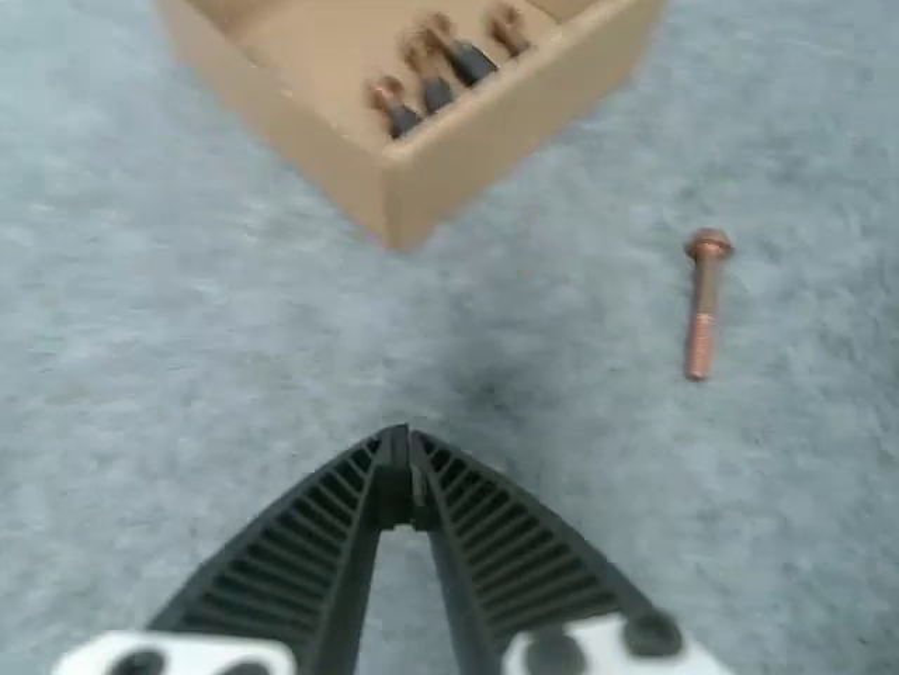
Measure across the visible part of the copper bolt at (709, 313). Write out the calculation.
True size ≈ 7.1 cm
Endpoints: (709, 229), (709, 376)
Size in pixels = 376 − 229 = 147 px
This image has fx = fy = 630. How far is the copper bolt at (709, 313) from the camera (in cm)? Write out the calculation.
Depth = focal length × true size ÷ size in pixels = 630 × 7.1 ÷ 147 = 30.4 cm
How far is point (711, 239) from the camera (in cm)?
30.0
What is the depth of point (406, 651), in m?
0.23
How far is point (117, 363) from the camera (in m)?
0.27
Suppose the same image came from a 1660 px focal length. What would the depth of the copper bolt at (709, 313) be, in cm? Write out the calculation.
Depth = focal length × true size ÷ size in pixels = 1660 × 7.1 ÷ 147 = 80.2 cm
